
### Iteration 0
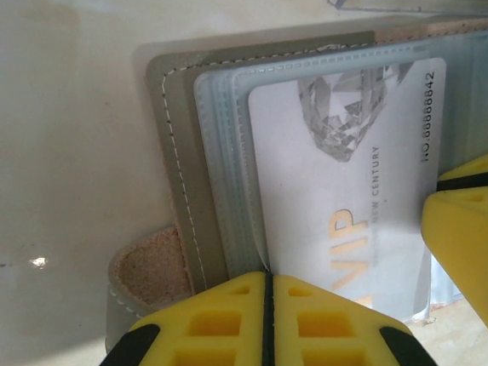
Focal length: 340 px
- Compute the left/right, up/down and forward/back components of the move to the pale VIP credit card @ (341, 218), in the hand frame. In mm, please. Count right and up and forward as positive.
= 19, 20, 7
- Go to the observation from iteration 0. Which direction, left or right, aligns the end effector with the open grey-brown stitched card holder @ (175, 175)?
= left

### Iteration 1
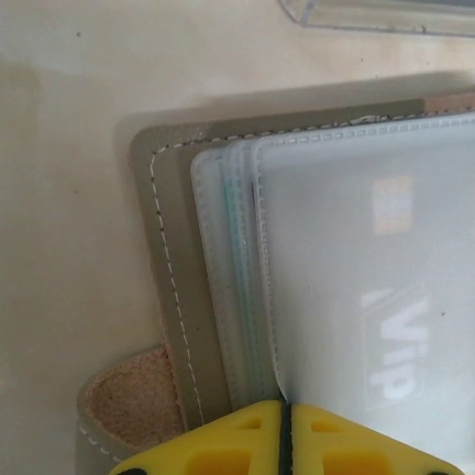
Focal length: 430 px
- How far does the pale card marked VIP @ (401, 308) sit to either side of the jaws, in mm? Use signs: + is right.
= 25
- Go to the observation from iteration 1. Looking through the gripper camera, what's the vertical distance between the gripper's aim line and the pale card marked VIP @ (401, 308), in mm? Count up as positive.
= 22

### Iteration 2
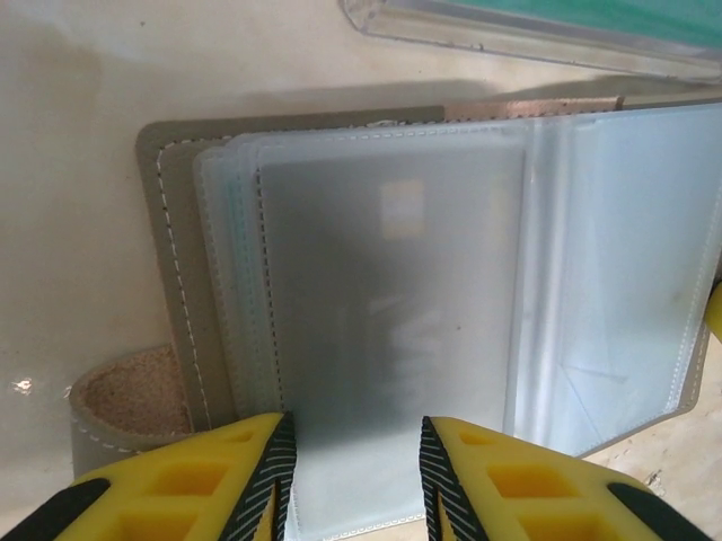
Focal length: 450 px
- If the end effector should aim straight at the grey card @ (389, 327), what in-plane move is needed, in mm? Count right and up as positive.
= 7, 21
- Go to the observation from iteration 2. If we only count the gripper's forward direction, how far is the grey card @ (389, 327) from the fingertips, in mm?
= 9
